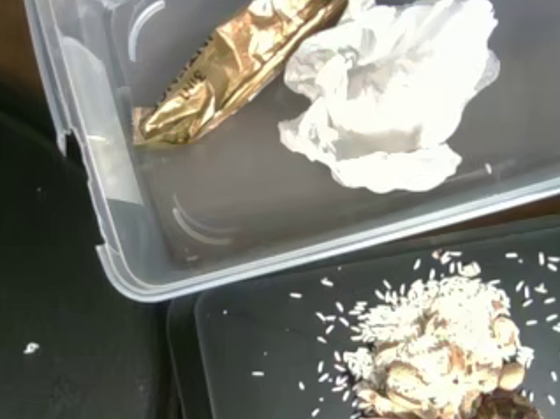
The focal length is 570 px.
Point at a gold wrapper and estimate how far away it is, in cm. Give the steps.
Position in the image: (298, 2)
Edges: (228, 21), (276, 72)
Size in the image = √((276 - 228)² + (72 - 21)²) = 70 px
Physical size ≈ 3.8 cm
Depth = focal length · physical size / size in the image = 570 · 3.8 / 70 = 30.9 cm
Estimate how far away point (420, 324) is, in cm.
32.4
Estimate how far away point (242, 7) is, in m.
0.305
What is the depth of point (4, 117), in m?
0.344
